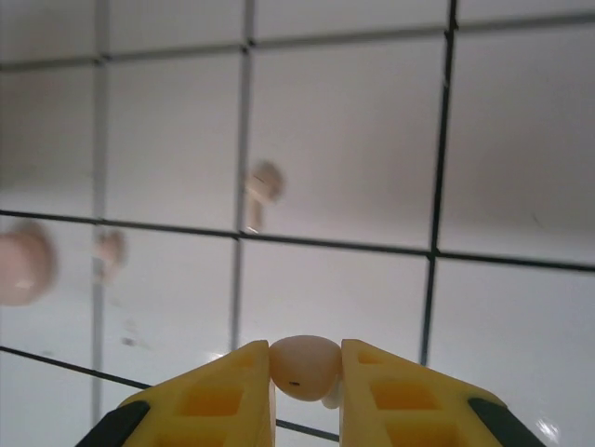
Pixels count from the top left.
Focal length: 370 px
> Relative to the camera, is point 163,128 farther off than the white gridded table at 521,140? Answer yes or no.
Yes.
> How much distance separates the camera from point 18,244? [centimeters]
Close to 24.2 cm.
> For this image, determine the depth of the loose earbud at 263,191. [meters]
Maybe 0.193 m.
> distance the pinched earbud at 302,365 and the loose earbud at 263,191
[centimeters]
Somewhere around 12.2 cm.
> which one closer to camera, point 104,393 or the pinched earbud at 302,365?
The pinched earbud at 302,365 is closest.
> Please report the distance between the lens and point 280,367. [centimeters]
The depth is 8.4 cm.
